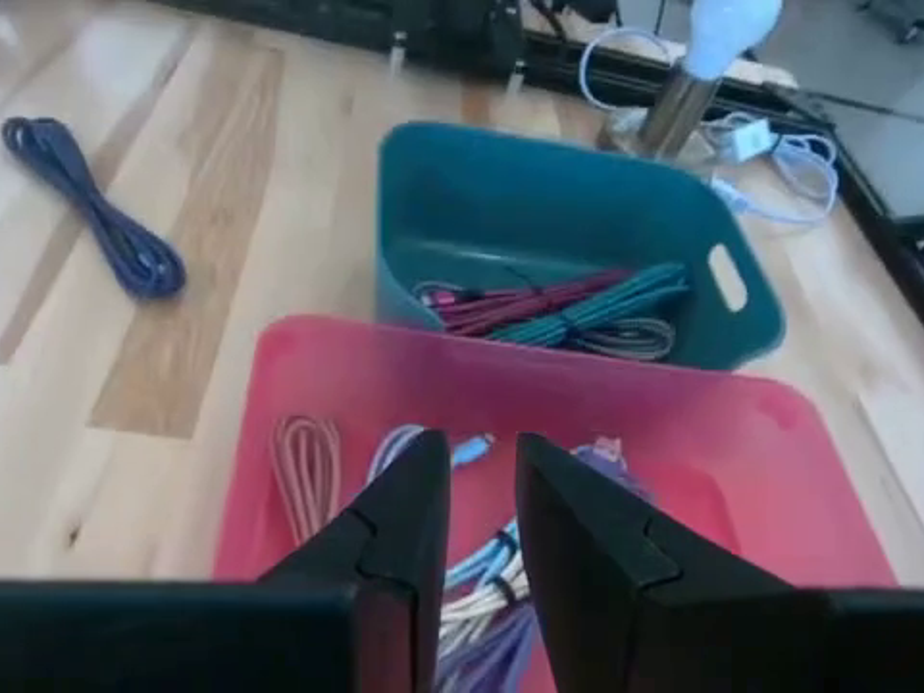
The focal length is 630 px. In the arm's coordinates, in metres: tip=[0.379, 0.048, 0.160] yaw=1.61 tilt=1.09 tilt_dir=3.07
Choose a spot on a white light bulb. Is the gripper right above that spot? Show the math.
White light bulb: pixel (728, 29)
Spot straight below the gripper: (358, 689)
Gap right in the picture ≈ 0.211 m
Gap up in the picture ≈ 0.391 m
Picture right, in the arm's axes = (cos(yaw), sin(yaw)) = (cos(1.61), sin(1.61)) = (-0.039, 0.999)
Picture up, in the arm's axes = (-sin(yaw), cos(yaw)) = (-0.999, -0.039)
Move = gap right * picture right + gap up * picture up = 0.211 * (-0.039, 0.999) + 0.391 * (-0.999, -0.039) = (-0.399, 0.196) m
Goal = tip + move = (0.379, 0.048) + (-0.399, 0.196) = (-0.020, 0.244) m
Distance to move = sqrt((-0.399)^2 + 0.196^2) = 0.445 m
Lined up (within 0.02 m)? 0.445 >= 0.02, so no
